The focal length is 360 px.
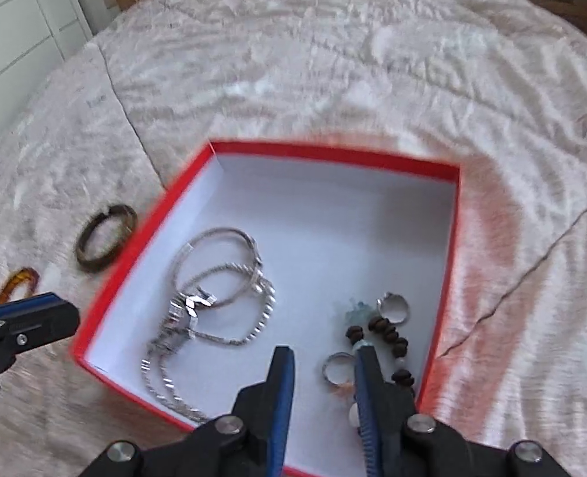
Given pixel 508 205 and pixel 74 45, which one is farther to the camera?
pixel 74 45

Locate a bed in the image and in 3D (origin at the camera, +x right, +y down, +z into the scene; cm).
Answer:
[387, 63], at (11.7, -22.9, 41.4)

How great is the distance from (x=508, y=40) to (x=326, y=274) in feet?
1.57

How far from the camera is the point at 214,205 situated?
29.3cm

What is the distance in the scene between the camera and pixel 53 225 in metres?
0.35

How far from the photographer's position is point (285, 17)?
2.154ft

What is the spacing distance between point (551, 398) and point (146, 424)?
232 millimetres

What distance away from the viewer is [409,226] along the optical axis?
0.778 ft

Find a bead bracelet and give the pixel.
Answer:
[390, 330]

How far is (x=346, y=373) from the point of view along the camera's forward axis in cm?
18.6

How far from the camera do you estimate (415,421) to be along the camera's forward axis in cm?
7.0

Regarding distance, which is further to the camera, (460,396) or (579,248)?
(579,248)

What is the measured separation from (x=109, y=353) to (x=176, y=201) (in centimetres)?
12.5

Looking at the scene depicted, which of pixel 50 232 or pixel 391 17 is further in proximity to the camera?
pixel 391 17

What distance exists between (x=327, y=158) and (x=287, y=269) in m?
0.09

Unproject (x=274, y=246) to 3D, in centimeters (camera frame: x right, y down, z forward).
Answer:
(-1.3, 0.5, 25.4)

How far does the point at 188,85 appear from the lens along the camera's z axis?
19.73 inches

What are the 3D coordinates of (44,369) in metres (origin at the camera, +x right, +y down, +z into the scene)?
(-0.210, 0.102, 0.229)

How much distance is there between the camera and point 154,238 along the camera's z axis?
254 mm

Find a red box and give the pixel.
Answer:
[445,243]
